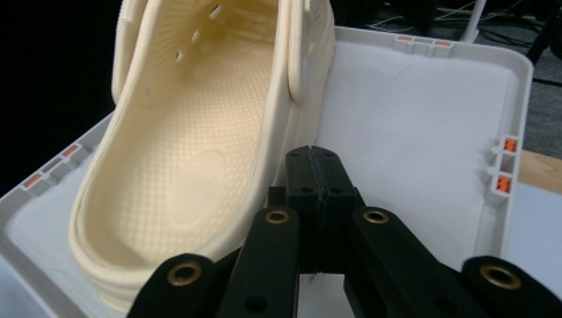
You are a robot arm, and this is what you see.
Prompt: I need to know which is nearer the camera, the spot at (381, 88) or the spot at (461, 195).
Response: spot at (461, 195)

Prompt: I need to know which is nearer the camera, the spot at (32, 207) or the spot at (520, 260).
Response: spot at (32, 207)

Prompt: I need to know which is nearer the camera, the spot at (451, 239) or the spot at (500, 40).
Response: spot at (451, 239)

Prompt: What is the direct line distance between the spot at (451, 239) and the spot at (500, 40), in mm? Digits only.
Response: 1858

